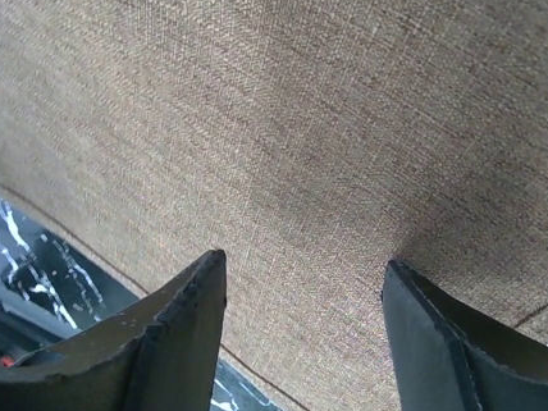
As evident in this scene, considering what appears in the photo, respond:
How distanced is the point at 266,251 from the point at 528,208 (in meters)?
0.091

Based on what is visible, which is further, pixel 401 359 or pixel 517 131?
pixel 401 359

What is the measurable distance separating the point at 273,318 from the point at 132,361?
125 millimetres

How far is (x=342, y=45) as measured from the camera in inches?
4.67

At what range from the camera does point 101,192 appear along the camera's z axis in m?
0.220

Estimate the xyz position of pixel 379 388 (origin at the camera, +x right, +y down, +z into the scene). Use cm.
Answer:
(4.0, 6.9, 18.6)

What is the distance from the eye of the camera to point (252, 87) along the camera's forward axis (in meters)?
0.141

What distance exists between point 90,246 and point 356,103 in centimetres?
17.8

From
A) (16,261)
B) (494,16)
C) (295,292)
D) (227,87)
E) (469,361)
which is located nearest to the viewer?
(469,361)

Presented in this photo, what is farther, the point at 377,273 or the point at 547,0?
the point at 377,273

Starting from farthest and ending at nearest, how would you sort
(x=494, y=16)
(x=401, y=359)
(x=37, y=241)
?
(x=37, y=241) → (x=401, y=359) → (x=494, y=16)

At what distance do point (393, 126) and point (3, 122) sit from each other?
19.0 centimetres

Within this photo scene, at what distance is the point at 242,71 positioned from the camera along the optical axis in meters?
0.140

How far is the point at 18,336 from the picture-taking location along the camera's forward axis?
1.329ft

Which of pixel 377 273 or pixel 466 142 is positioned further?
pixel 377 273

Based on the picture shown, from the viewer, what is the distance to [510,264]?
0.125m

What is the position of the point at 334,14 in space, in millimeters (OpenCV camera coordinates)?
(14, -44, 115)

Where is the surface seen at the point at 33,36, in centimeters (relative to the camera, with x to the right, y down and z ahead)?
(-8.6, -6.1, 18.5)

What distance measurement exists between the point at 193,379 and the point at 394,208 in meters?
0.068

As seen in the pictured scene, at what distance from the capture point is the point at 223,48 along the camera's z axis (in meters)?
0.139

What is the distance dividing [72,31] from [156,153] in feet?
0.159

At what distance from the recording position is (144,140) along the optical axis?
18.3 centimetres

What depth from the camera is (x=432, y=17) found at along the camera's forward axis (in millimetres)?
103
